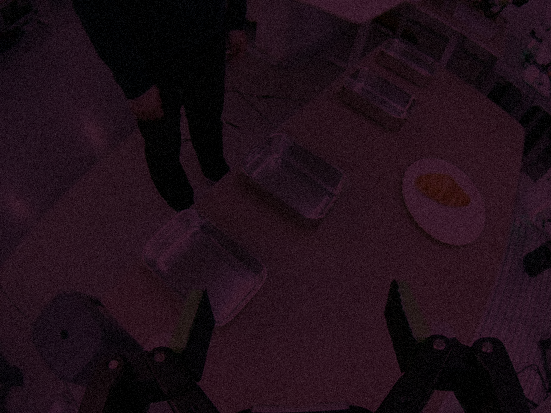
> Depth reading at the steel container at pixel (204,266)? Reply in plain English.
In this image, the depth of the steel container at pixel (204,266) is roughly 52.5 centimetres.
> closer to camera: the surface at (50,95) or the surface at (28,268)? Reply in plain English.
Comparing how far the surface at (50,95) and the surface at (28,268) are from the camera, the nearer is the surface at (28,268).
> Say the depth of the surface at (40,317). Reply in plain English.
The camera is separated from the surface at (40,317) by 82.8 centimetres.
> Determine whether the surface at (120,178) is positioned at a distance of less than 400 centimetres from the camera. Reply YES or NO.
YES
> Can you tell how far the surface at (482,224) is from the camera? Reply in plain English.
From the lens, the surface at (482,224) is about 60.5 centimetres away.
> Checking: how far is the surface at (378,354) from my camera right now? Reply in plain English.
Measured from the camera, the surface at (378,354) is 47.8 centimetres away.
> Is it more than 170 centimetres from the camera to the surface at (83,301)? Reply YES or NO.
NO
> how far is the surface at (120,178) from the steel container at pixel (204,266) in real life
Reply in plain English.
As the crow flies, the steel container at pixel (204,266) to the surface at (120,178) is 139.1 centimetres.
